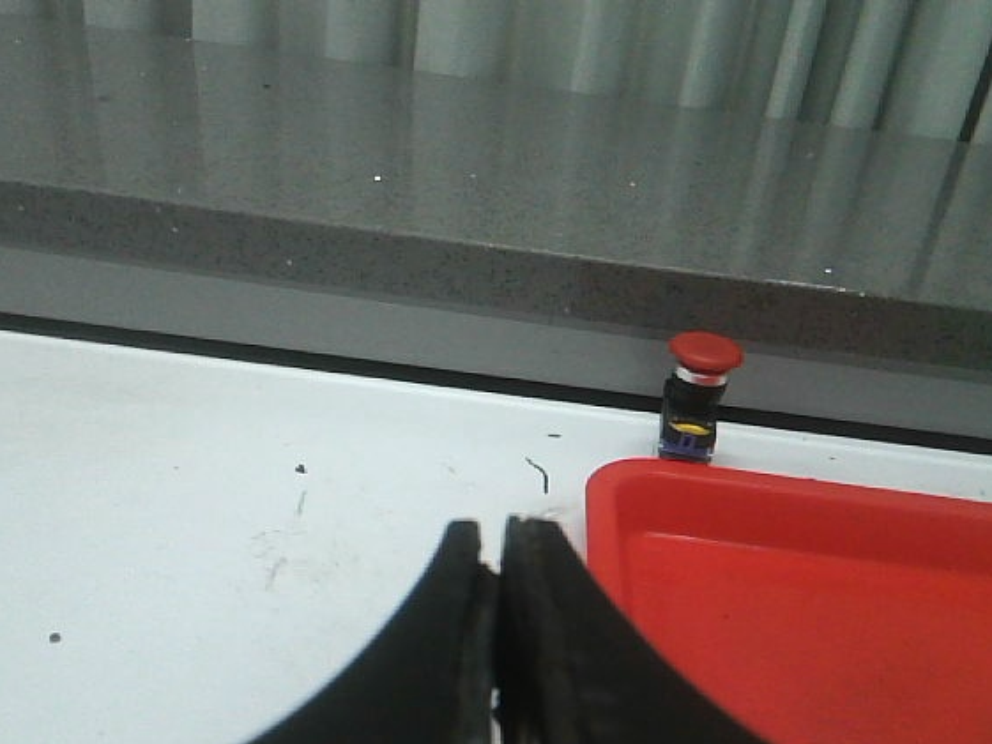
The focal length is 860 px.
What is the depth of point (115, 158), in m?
0.579
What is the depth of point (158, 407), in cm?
48.6
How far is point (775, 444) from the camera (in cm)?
53.1
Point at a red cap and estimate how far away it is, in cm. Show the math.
Position in the image: (701, 352)
Opposite edges: (672, 353), (743, 353)
Apparent span = 743 - 672 = 71 px
Physical span ≈ 3.7 cm
Distance = focal length × physical span / apparent span = 860 × 3.7 / 71 = 44.8 cm
